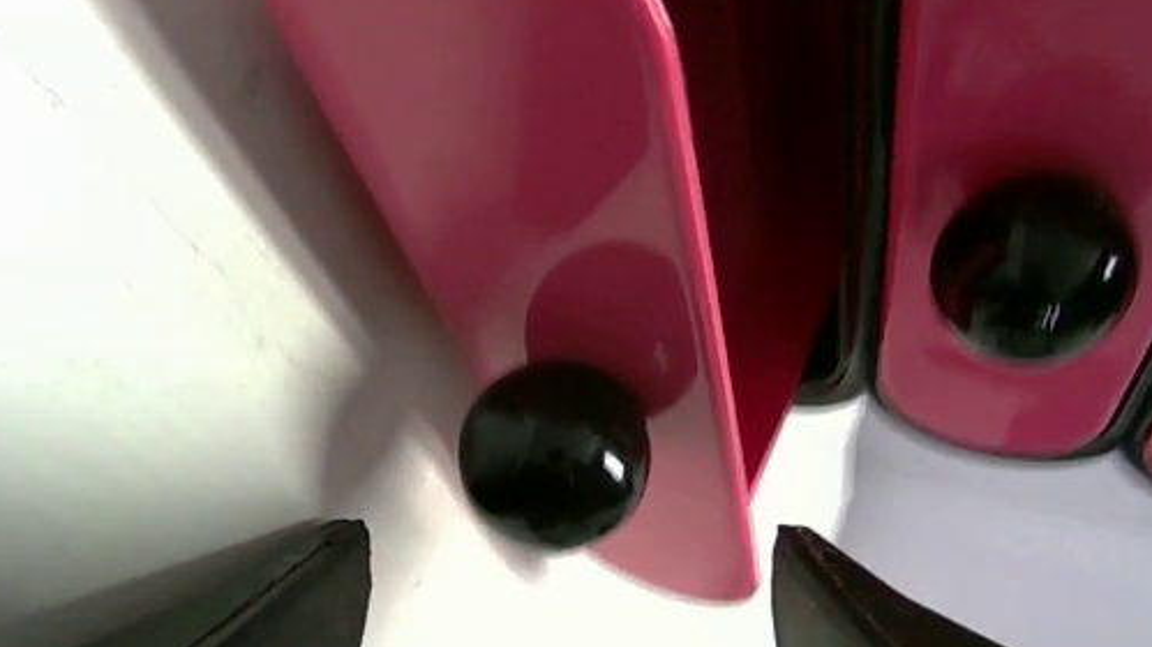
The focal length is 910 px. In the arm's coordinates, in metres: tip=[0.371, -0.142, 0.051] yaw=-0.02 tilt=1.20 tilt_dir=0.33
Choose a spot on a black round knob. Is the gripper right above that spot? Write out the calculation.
Black round knob: at (552, 444)
Spot straight below the gripper: (384, 493)
Offset right in the picture ≈ -0.005 m, after correcting for the viewing angle (in raw pixels, the point is right of the landing spot)
Offset up in the picture ≈ 0.023 m
Picture right, in the arm's axes = (cos(yaw), sin(yaw)) = (cos(-0.02), sin(-0.02)) = (1.000, -0.020)
Picture up, in the arm's axes = (-sin(yaw), cos(yaw)) = (0.020, 1.000)
Move = offset right × picture right + offset up × picture up = -0.005 × (1.000, -0.020) + 0.023 × (0.020, 1.000) = (-0.005, 0.023) m
New position = tip + move = (0.371, -0.142) + (-0.005, 0.023) = (0.366, -0.119) m
Distance to move = √((-0.005)² + 0.023²) = 0.024 m
Lined up (within 0.02 m)? 0.024 ≥ 0.02, so no
